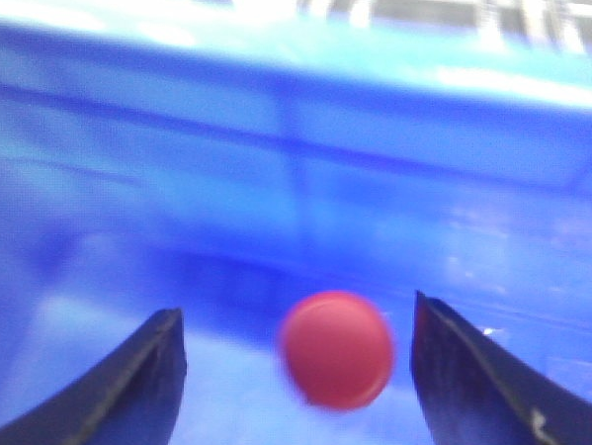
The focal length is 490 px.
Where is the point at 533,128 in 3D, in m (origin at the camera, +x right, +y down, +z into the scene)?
(0.055, -0.022, 0.115)

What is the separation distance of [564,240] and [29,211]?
21.9cm

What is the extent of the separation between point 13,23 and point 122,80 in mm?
30

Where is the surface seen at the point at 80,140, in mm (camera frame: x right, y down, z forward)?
(-81, -31, 182)

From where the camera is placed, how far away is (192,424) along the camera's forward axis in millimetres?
241

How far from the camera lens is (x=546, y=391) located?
76 millimetres

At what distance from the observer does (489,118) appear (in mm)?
115

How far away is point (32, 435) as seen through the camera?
2.65 inches

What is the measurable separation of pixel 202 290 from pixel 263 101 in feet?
0.508

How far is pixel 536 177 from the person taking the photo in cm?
13.2

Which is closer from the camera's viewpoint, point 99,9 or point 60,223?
point 99,9

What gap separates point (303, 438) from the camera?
23.6 centimetres

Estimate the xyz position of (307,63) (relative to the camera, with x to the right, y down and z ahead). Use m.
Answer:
(0.003, -0.038, 0.116)

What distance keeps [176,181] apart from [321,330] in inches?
3.21

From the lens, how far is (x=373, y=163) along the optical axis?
0.145 meters

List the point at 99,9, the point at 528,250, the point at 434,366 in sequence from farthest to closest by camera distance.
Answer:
the point at 528,250
the point at 99,9
the point at 434,366

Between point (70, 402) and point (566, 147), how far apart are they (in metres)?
0.117

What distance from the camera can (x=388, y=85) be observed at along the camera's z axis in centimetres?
11.4

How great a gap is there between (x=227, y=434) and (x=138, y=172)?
0.437 ft

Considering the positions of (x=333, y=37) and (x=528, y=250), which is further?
(x=528, y=250)

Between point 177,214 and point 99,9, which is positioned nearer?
point 99,9

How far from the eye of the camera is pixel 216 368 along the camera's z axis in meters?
0.249

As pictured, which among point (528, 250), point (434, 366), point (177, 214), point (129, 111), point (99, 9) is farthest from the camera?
point (177, 214)
